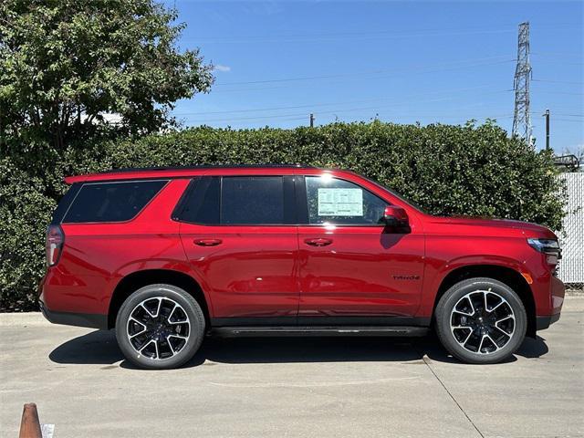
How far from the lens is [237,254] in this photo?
210 inches

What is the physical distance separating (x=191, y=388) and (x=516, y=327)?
3.08 metres

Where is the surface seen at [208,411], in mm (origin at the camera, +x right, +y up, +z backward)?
(-647, -1495, -4383)

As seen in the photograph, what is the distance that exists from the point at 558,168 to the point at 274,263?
19.5 ft

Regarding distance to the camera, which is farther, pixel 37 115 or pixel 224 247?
pixel 37 115

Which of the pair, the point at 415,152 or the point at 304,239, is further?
the point at 415,152

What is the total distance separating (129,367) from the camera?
565 centimetres

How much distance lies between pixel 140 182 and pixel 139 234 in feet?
1.88

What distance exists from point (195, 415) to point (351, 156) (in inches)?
182

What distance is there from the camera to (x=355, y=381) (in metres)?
5.05

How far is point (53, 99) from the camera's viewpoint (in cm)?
802

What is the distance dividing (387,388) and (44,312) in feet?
11.0

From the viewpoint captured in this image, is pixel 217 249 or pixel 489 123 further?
pixel 489 123

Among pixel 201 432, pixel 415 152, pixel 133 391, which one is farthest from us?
pixel 415 152

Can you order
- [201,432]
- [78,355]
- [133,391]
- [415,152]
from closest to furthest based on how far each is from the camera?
[201,432] < [133,391] < [78,355] < [415,152]

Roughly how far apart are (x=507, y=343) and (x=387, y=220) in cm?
168

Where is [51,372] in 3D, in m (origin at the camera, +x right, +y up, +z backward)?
(-2.36, -1.51, -5.55)

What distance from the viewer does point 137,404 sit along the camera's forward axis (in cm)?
457

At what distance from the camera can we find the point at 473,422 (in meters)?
4.09

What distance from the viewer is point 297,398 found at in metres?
4.66

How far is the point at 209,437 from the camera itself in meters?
3.89

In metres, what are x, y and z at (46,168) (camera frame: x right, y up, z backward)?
(-3.54, 0.73, -8.17)

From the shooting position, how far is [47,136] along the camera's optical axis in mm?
8359
